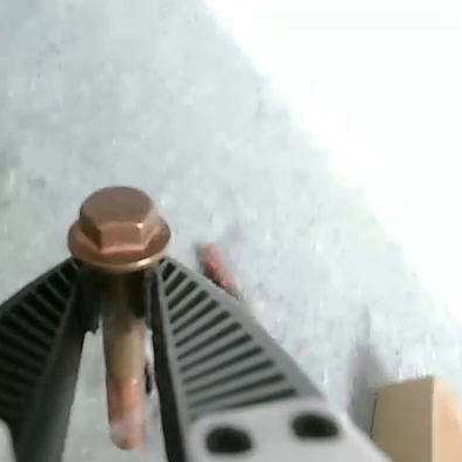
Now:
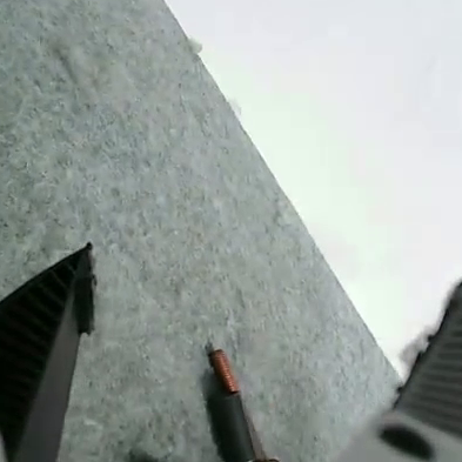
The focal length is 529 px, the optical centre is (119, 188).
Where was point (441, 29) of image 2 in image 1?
out of view
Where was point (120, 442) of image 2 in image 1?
hidden
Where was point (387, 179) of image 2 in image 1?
[372, 44]
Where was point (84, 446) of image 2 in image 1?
hidden
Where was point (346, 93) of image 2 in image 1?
out of view
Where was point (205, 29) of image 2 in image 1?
out of view
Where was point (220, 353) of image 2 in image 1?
[210, 252]
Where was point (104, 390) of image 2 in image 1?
hidden
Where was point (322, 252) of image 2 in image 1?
[314, 134]
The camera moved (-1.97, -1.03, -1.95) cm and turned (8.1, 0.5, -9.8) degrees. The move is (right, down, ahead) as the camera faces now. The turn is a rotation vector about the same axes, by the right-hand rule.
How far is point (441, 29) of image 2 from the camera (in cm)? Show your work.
Same point in image 1: out of view, so can't triangulate
Depth ≈ 36.9 cm
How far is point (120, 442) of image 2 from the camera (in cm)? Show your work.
Same point in image 1: hidden, so can't triangulate
Depth ≈ 22.5 cm
